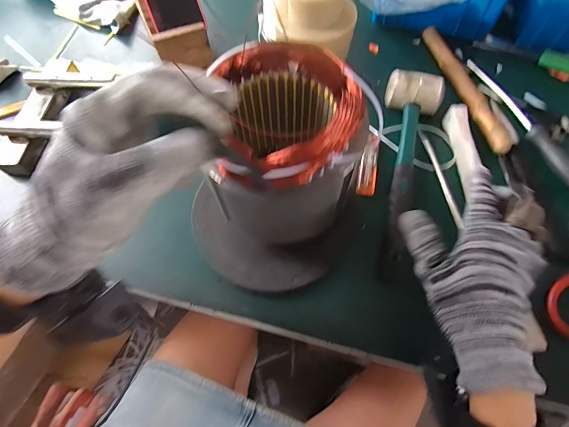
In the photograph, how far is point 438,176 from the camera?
42.1 centimetres

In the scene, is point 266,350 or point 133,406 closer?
point 133,406

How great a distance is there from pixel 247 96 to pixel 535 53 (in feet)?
1.543

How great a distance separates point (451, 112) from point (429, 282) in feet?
0.932

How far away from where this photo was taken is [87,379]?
963 mm

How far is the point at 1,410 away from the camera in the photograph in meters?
0.618

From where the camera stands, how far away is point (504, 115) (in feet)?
1.511

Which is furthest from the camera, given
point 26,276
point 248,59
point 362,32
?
point 362,32

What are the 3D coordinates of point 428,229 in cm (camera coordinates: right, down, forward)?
(11.9, 1.4, 27.1)

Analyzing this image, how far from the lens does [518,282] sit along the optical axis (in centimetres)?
24.8

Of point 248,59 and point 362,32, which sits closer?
point 248,59

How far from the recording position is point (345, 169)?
0.271 meters

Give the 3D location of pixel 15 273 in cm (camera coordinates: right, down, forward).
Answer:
(-13.6, 3.1, 16.7)

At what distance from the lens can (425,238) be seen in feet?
0.886

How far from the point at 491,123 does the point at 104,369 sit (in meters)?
1.147

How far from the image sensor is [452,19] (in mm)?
503

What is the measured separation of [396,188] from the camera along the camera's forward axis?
15.58 inches

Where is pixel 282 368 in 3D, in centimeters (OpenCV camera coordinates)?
(-0.5, 48.2, 101.8)

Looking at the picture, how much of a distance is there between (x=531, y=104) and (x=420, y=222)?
1.133 feet

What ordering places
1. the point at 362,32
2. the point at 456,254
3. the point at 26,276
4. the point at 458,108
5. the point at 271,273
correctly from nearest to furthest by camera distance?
1. the point at 26,276
2. the point at 456,254
3. the point at 271,273
4. the point at 458,108
5. the point at 362,32

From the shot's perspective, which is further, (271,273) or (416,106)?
(416,106)

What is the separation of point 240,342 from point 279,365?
496 mm

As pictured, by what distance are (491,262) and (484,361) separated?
69 mm
